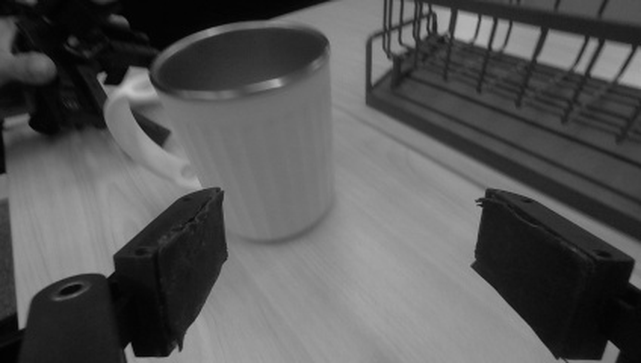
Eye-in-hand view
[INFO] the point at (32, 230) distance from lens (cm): 22
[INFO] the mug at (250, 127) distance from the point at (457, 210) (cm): 14
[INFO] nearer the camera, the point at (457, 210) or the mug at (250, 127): mug at (250, 127)
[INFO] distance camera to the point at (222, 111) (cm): 13
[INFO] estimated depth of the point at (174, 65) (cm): 17
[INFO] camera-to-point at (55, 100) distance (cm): 23
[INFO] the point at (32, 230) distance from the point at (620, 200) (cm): 37
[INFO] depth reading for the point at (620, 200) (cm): 19
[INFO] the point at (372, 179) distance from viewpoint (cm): 23
